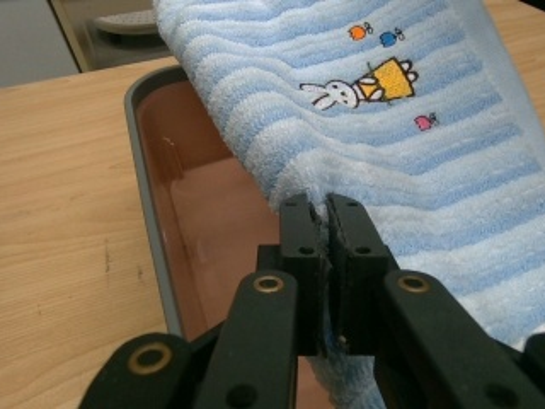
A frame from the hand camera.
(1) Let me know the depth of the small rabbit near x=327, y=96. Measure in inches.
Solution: 6.9
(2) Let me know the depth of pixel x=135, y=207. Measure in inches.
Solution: 11.6
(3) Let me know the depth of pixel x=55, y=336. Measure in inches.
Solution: 8.9
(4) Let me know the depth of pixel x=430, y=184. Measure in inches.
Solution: 6.4
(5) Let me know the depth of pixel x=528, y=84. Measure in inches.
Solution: 16.0
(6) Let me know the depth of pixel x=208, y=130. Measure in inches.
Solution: 11.9
